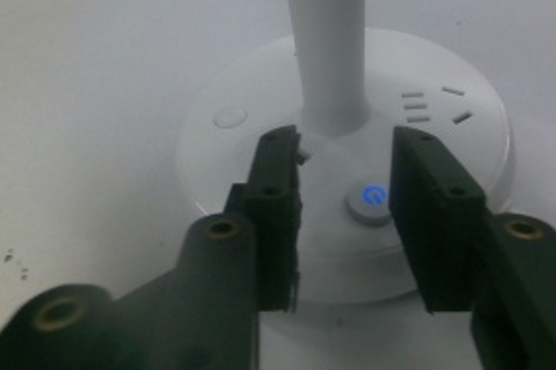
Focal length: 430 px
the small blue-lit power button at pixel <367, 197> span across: 11 mm.
